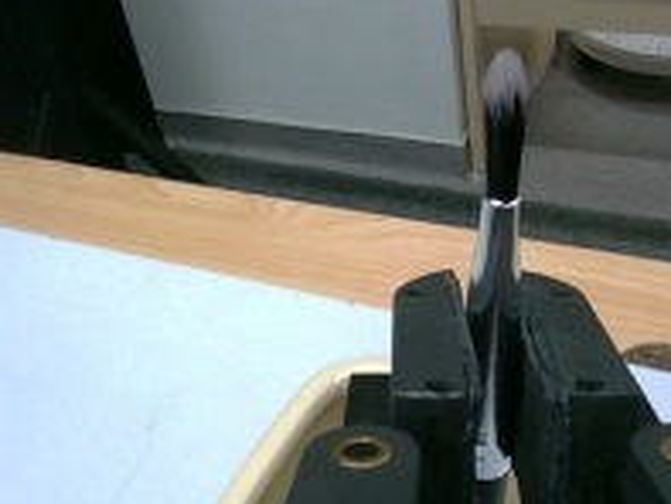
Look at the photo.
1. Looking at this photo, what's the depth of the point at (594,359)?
0.08 metres
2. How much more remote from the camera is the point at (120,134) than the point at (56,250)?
1.14 metres
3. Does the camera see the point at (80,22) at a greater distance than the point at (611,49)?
nope
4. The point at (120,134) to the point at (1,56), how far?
0.25 metres
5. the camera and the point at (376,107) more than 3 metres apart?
nope
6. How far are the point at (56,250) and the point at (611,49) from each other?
1.59 metres
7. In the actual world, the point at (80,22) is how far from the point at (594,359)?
1.56 metres
